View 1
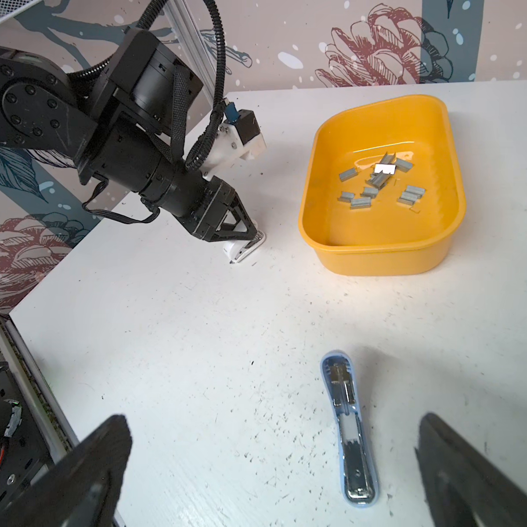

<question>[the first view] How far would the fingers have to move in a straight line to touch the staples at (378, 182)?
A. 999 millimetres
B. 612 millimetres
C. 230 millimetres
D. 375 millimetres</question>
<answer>D.</answer>
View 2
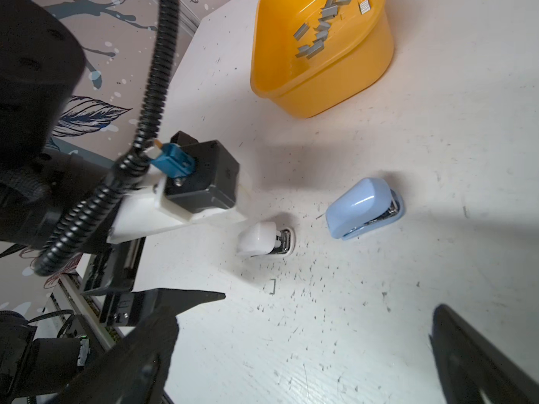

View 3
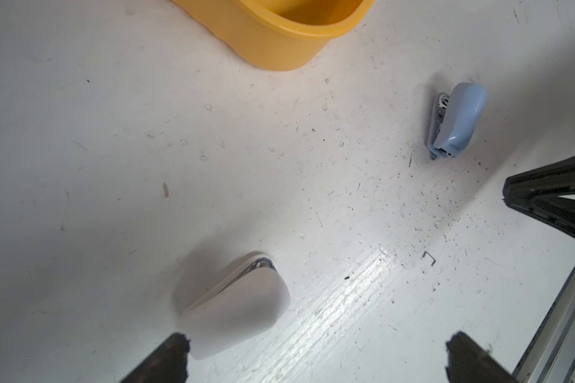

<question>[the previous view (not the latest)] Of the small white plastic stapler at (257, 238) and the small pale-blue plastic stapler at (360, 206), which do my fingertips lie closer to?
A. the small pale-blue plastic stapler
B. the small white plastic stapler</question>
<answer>A.</answer>
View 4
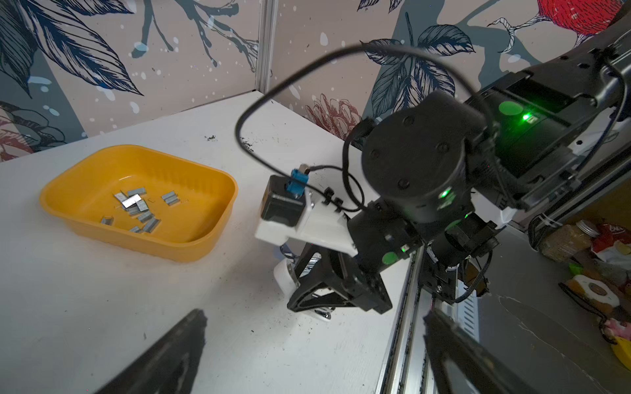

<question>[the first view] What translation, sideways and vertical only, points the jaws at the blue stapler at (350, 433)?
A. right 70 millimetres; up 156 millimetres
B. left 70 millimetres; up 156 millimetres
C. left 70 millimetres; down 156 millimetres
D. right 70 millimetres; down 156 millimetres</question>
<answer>D.</answer>
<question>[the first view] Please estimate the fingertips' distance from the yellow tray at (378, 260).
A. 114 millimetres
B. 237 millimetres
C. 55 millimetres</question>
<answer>B.</answer>
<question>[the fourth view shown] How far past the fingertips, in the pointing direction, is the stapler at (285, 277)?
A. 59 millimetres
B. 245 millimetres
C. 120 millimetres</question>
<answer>C.</answer>
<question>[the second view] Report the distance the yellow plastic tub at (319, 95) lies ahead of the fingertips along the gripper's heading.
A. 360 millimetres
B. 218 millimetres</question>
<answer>B.</answer>
